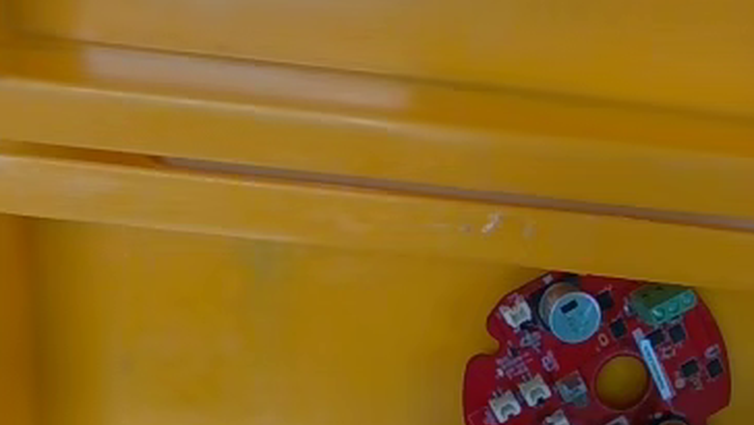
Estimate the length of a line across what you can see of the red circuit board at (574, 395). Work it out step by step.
Real span ≈ 8.7 cm
Endpoints: (464, 382), (713, 413)
Span in pixels = √((713 - 464)² + (413 - 382)²) = 251 px
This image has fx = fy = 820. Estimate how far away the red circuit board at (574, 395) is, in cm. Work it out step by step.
Distance = focal length × real span / span in pixels = 820 × 8.7 / 251 = 28.4 cm
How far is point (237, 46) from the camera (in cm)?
24.6
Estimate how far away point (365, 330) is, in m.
0.271
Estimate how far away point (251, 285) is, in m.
0.267
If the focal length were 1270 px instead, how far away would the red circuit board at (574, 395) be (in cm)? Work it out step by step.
Distance = focal length × real span / span in pixels = 1270 × 8.7 / 251 = 44.0 cm
